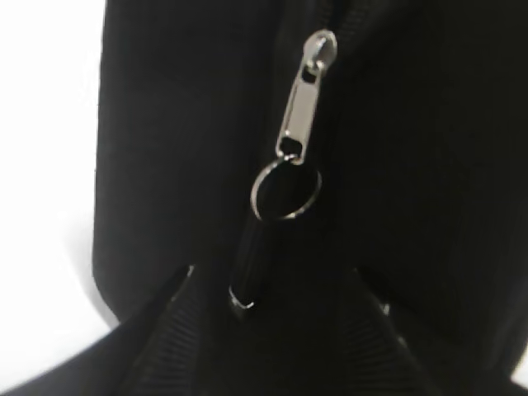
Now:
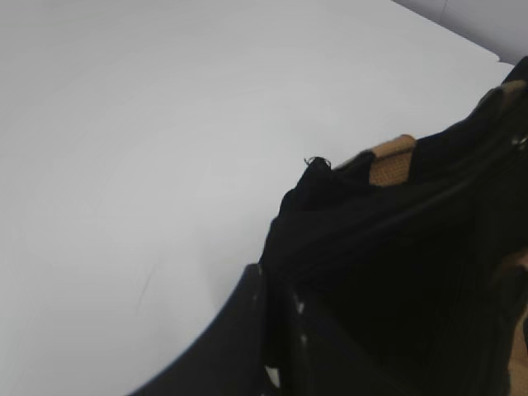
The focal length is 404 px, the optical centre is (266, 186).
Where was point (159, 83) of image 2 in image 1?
out of view
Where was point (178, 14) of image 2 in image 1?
out of view
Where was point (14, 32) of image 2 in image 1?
out of view
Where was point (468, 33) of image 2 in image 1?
out of view
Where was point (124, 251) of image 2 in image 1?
out of view
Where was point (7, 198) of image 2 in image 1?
out of view
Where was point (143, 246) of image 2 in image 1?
out of view
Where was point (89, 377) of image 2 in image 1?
out of view
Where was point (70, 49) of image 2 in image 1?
out of view
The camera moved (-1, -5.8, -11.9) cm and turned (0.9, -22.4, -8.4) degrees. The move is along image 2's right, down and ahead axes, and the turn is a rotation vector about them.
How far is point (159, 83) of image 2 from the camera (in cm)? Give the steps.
Match in image 1: out of view, so can't triangulate
Depth ≈ 52.0 cm
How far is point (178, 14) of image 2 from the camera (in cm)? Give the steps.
Match in image 1: out of view, so can't triangulate
Depth ≈ 67.7 cm
